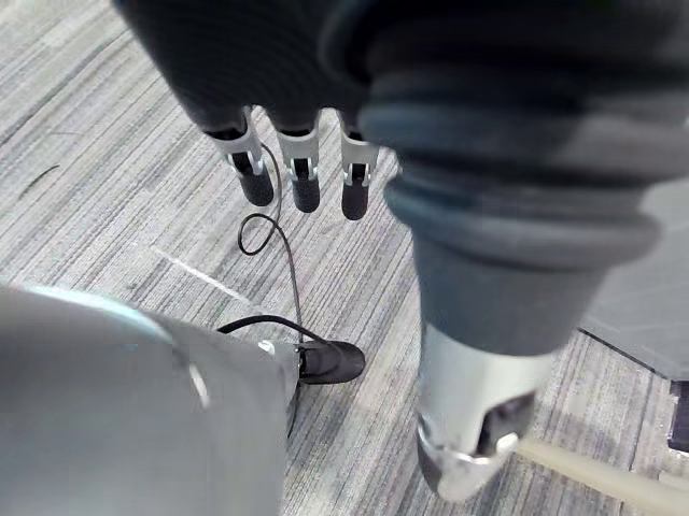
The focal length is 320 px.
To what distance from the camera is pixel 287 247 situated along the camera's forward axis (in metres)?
0.57

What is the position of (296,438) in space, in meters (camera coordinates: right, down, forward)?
(-0.084, 0.256, 0.495)

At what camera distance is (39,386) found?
0.09m

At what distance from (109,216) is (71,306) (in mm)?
544

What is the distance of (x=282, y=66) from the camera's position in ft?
0.21

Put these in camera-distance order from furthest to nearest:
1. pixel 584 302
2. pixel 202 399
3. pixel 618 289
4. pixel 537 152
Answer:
pixel 618 289 → pixel 202 399 → pixel 584 302 → pixel 537 152

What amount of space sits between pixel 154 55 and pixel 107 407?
0.10 meters

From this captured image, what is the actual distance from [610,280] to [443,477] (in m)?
0.50

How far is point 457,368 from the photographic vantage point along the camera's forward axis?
77 mm

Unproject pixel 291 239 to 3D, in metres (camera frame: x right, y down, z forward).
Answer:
(-0.109, -0.053, 0.580)

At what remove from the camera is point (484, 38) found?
6.3 centimetres

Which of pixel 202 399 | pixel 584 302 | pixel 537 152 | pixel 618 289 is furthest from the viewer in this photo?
pixel 618 289

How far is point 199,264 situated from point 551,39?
573 millimetres

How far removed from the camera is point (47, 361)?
0.10 m

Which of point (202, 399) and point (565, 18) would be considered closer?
point (565, 18)

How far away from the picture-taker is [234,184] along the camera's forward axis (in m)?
0.60

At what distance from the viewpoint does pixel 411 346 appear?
55.2 cm

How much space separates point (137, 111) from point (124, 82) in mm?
72

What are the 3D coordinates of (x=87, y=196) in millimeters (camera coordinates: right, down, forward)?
(-450, -124, 556)

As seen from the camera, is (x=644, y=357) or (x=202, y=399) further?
(x=644, y=357)

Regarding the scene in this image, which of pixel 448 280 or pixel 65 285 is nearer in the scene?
pixel 448 280

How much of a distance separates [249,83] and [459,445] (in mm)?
107

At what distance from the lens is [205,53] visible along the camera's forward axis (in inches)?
2.43
